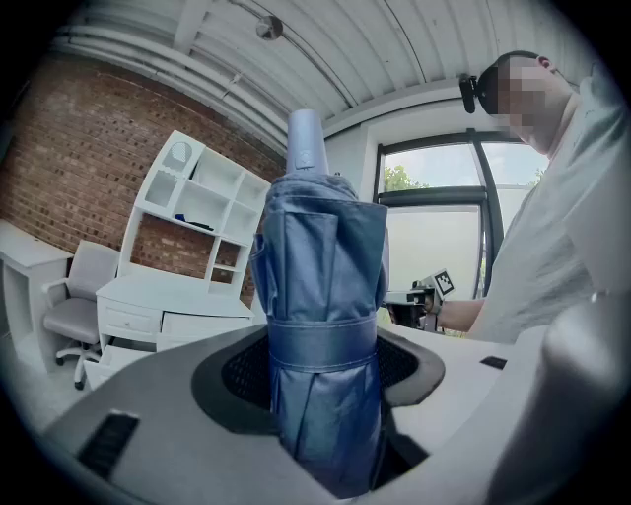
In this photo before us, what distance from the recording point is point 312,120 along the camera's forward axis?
109 mm

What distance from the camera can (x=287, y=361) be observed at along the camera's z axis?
74 mm

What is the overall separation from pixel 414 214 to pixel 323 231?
1.299 m

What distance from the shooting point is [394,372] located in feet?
0.215

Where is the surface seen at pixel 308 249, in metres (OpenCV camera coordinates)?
(-0.004, 0.000, 0.076)

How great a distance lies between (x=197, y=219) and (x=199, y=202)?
0.502ft

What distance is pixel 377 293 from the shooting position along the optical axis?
0.082 metres

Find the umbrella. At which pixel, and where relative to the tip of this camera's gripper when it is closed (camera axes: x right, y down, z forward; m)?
[320, 257], offset (-0.005, -0.049, -0.034)

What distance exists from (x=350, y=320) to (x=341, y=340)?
0.013 meters

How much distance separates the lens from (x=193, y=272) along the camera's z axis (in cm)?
116.3

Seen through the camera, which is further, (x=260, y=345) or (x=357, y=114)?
(x=357, y=114)

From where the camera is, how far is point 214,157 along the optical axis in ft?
3.301

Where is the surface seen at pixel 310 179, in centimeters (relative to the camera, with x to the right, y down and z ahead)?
(-0.3, -4.2, 8.4)

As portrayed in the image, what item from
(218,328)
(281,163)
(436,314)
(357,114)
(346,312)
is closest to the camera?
(346,312)

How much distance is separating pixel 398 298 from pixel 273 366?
32.5 centimetres

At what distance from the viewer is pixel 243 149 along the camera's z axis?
1391mm

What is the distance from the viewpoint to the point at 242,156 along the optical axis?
139.6cm

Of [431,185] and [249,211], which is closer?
[431,185]
